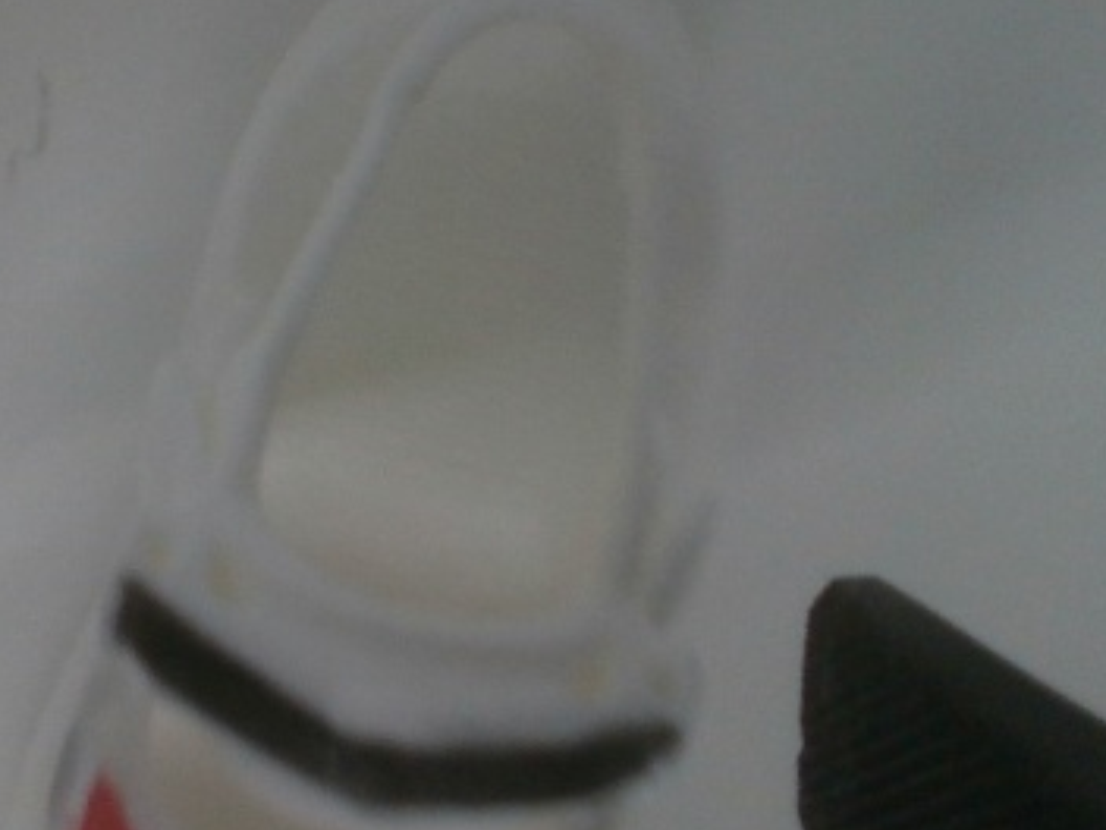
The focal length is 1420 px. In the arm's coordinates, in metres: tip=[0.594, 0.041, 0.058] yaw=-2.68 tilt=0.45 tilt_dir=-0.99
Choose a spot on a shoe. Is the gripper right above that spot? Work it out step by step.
Shoe: pixel (432, 473)
Spot straight below the gripper: (399, 695)
Gap right in the image ≈ 0.004 m
Gap up in the image ≈ 0.018 m
Image right, in the arm's axes = (cos(yaw), sin(yaw)) = (cos(-2.68), sin(-2.68)) = (-0.895, -0.445)
Image up, in the arm's axes = (-sin(yaw), cos(yaw)) = (0.445, -0.895)
Move = gap right · image right + gap up · image up = 0.004 · (-0.895, -0.445) + 0.018 · (0.445, -0.895) = (0.004, -0.018) m
New position = tip + move = (0.594, 0.041) + (0.004, -0.018) = (0.598, 0.023) m
Distance to move = √(0.004² + (-0.018)²) = 0.018 m
Lined up (within 0.02 m)? 0.018 < 0.02, so yes
